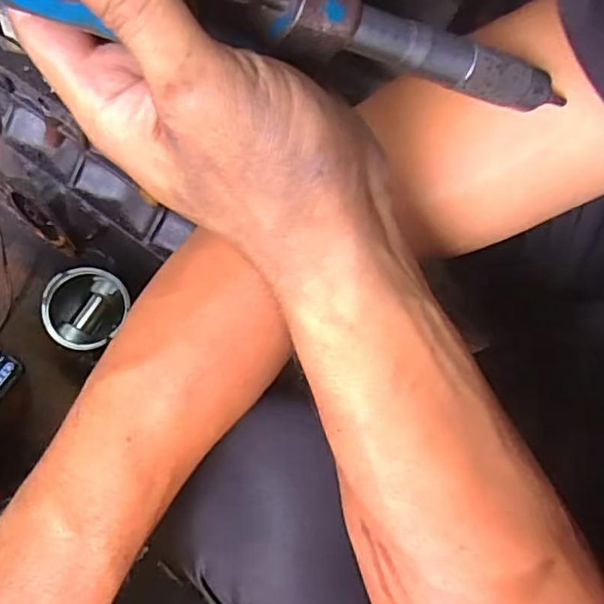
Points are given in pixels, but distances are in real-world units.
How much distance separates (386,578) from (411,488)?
48 mm

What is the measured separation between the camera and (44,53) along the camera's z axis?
6.33 inches

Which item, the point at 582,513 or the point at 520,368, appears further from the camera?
the point at 520,368

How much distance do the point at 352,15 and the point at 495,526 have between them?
0.575 ft

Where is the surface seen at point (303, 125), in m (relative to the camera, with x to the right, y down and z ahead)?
(0.000, -0.046, 0.150)

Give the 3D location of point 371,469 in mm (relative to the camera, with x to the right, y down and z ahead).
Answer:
(20, 54, 209)

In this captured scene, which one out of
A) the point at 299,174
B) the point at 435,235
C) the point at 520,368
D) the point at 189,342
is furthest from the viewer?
the point at 520,368

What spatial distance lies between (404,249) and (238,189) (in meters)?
0.068

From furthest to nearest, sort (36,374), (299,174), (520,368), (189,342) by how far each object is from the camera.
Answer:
(36,374) → (520,368) → (189,342) → (299,174)

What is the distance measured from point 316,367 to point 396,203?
0.373 feet

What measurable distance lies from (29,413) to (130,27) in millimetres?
613

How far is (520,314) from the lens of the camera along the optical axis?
0.462 m

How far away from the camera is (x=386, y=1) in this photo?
2.359 feet

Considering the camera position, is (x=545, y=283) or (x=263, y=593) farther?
(x=545, y=283)

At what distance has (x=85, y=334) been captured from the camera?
645mm

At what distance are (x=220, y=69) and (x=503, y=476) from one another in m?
0.170

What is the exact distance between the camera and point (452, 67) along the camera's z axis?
0.206 m

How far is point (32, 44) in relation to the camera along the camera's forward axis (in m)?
0.161

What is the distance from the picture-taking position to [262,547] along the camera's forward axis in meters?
0.273

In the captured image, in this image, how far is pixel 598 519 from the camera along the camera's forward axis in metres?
0.368

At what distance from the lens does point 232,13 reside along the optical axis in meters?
0.176

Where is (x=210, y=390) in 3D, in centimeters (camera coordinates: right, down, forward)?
(-4.3, 3.8, 26.3)
